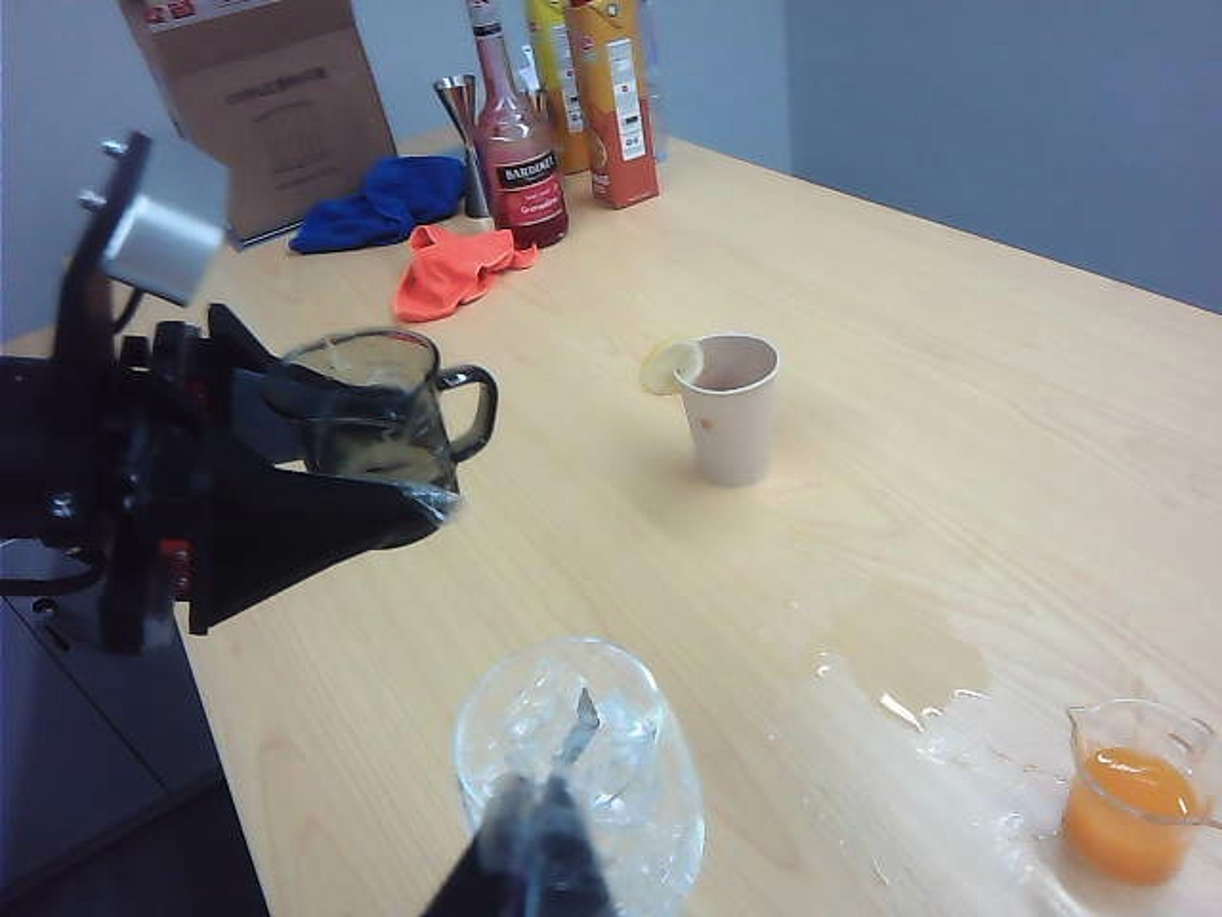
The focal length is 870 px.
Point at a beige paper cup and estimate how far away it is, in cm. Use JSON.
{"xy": [732, 396], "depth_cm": 57.0}
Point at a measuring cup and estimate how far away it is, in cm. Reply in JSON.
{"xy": [1138, 746], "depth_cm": 43.2}
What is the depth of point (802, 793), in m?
0.44
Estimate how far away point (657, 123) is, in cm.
109.9
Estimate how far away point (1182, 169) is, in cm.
164.3
